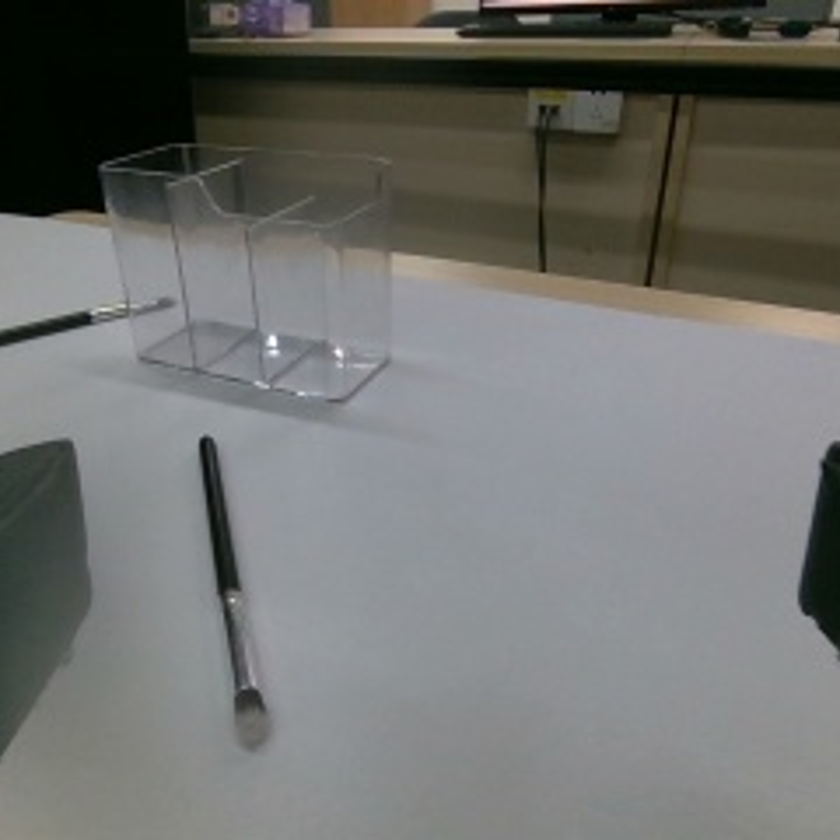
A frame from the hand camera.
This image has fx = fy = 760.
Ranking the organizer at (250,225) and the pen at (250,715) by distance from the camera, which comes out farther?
the organizer
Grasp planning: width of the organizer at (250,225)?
0.133 meters
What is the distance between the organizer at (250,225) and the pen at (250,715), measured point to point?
0.205 meters
